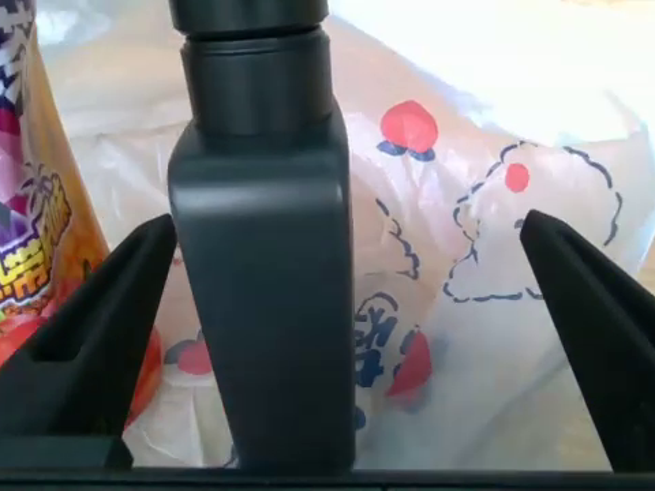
The scene depth at point (516, 265) is 171 millimetres.
In this image, the depth of point (573, 190) is roughly 158 millimetres.
The estimated depth of point (165, 388) from the camera is 165 millimetres.
Measured in 3D, the distance from point (516, 265) to point (573, 190) is 33 millimetres.
